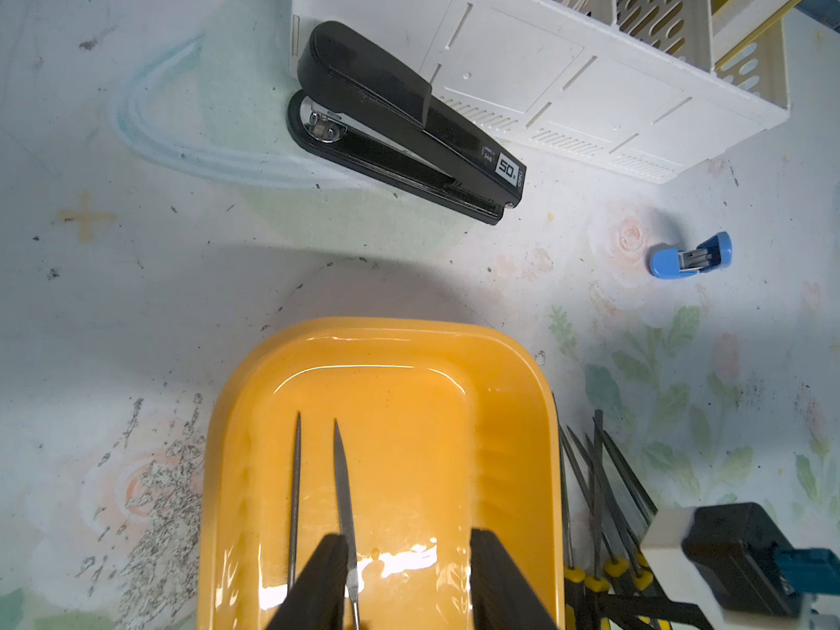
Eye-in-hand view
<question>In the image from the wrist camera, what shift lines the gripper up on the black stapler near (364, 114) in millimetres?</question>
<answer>23 left, 102 up</answer>
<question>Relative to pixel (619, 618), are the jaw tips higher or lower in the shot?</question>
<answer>Higher.</answer>
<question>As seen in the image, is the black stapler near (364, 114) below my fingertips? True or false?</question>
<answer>False.</answer>
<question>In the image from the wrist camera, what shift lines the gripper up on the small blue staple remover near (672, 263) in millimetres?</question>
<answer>231 right, 2 up</answer>
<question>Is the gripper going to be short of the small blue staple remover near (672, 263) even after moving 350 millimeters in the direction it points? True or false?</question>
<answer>False.</answer>
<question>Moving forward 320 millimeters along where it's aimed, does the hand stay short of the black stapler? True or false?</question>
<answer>False.</answer>
